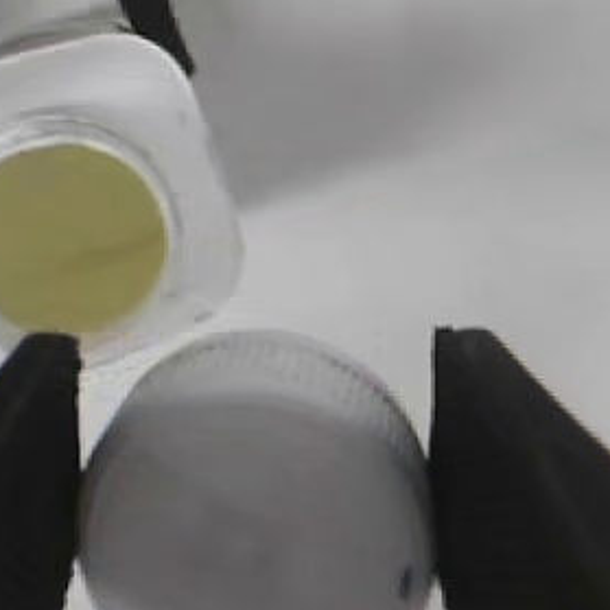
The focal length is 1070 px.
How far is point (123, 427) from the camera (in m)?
0.110
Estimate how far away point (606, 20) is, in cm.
27.3
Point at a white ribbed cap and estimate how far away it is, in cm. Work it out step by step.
Position in the image: (252, 517)
Edge pixels: (79, 522), (431, 522)
Span in the image = 431 - 79 = 352 px
Physical span ≈ 3.6 cm
Depth = focal length * physical span / span in the image = 1070 * 3.6 / 352 = 10.9 cm
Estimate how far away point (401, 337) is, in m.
0.281
